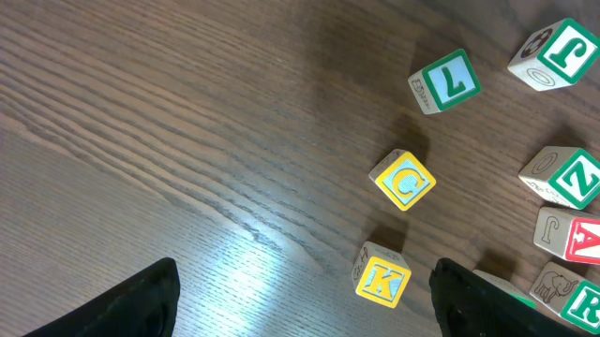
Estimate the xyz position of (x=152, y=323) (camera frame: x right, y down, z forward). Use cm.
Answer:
(-4.0, 4.1, 8.1)

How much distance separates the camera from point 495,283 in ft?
0.712

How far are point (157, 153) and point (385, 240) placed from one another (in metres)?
0.190

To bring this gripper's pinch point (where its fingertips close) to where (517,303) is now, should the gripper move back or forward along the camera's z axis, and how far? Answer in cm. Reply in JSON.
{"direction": "back", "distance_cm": 2.9}

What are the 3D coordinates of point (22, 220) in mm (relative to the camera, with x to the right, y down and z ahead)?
(-232, 43, 250)

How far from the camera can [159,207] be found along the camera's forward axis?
24.2cm

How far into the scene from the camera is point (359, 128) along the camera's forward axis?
0.739 ft

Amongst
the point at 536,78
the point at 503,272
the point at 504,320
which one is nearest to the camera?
the point at 504,320

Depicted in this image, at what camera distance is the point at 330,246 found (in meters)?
0.237

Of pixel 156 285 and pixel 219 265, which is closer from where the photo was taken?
pixel 156 285

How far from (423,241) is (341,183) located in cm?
7.8

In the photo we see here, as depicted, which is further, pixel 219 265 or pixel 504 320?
pixel 219 265

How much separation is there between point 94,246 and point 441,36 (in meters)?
0.315

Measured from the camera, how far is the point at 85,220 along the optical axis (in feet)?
0.809

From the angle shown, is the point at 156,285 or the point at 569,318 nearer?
the point at 156,285

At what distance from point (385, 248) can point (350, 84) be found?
0.126 m

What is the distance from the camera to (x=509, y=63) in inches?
8.38

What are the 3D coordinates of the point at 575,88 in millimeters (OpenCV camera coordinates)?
(194, -57, 213)

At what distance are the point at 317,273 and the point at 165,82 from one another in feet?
0.618

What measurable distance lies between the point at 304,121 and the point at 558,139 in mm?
185

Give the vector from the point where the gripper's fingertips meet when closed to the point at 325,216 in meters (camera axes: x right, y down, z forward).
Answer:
(0.019, 0.003, 0.139)

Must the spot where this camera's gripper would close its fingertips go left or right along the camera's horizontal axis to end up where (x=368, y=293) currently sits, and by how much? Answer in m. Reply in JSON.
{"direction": "right", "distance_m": 0.047}

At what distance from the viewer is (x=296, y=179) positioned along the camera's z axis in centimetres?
23.2

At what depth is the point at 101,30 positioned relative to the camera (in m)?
0.228

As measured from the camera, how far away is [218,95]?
0.228 metres

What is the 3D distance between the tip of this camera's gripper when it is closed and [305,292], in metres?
0.161

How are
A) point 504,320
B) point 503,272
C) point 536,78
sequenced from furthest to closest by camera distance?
point 503,272 → point 536,78 → point 504,320
